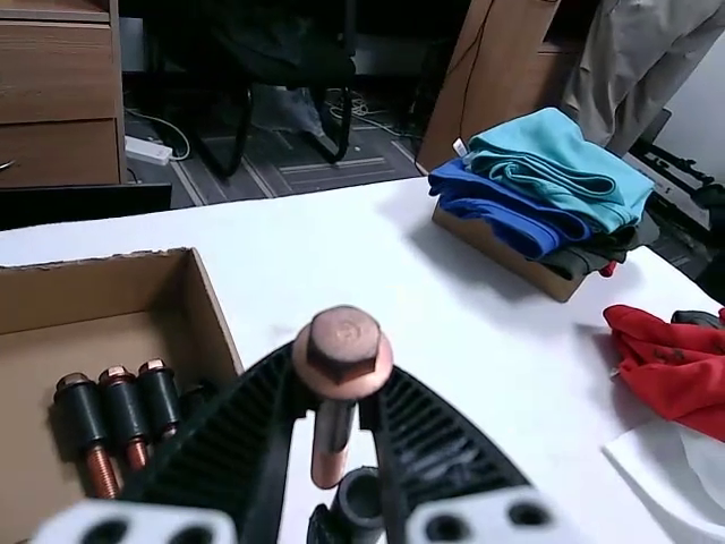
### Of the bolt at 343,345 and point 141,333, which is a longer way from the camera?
Point 141,333.

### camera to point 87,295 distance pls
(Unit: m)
0.291 m.

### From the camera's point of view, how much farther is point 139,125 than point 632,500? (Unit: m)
1.050 m.

